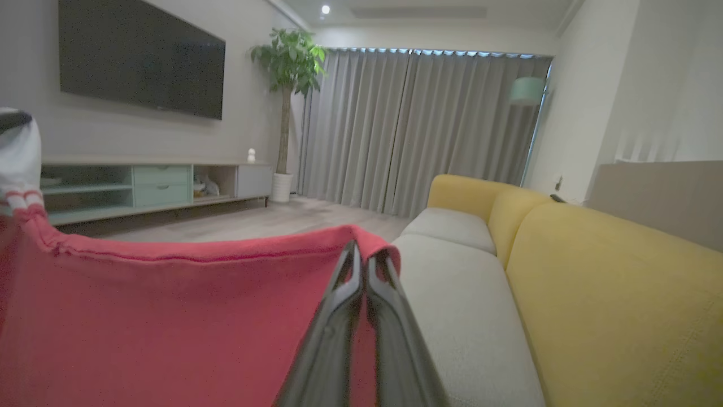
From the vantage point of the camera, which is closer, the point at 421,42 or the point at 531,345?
the point at 531,345

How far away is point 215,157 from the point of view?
2.752 metres

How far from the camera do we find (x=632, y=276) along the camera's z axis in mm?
486

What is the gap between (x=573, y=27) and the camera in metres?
2.285

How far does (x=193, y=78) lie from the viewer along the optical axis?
7.360 feet

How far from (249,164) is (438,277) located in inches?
93.24

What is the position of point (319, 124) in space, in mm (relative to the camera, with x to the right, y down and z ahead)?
(-592, -1447, 3921)

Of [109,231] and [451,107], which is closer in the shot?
[109,231]

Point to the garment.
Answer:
(169, 305)

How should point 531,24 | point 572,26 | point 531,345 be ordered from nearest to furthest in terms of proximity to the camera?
point 531,345, point 572,26, point 531,24

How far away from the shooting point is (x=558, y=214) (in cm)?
101.7

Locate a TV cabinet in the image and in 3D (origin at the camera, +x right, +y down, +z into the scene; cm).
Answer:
[141, 189], at (-152.1, -25.9, 188.2)

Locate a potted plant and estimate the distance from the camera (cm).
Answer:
(288, 63), 300.9 cm

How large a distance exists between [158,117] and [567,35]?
3599 millimetres

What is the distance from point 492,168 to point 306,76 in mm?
2358

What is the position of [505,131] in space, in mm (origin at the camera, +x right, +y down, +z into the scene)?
(1638, -1080, 3149)

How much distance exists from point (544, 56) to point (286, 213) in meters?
3.208

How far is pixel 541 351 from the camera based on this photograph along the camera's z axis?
722 mm

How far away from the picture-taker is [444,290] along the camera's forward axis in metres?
0.900

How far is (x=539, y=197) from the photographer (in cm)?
149.8
